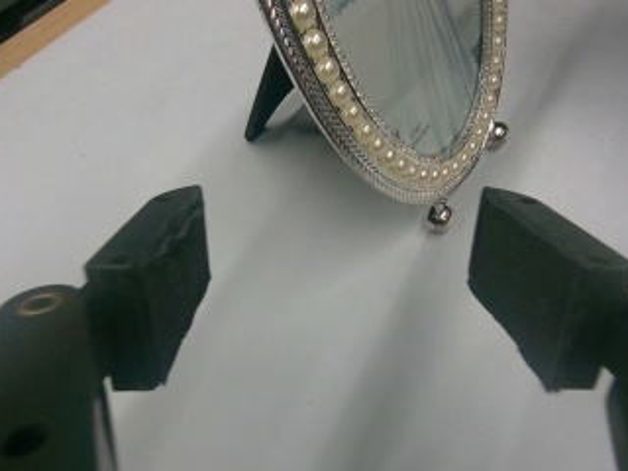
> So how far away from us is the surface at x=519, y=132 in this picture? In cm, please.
20.9 cm
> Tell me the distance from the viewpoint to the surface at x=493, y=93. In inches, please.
7.3 in
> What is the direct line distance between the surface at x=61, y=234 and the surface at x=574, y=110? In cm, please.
26.5 cm
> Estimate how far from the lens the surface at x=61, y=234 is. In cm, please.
21.4 cm
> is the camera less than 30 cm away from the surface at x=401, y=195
yep
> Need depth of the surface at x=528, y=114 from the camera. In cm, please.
21.5 cm
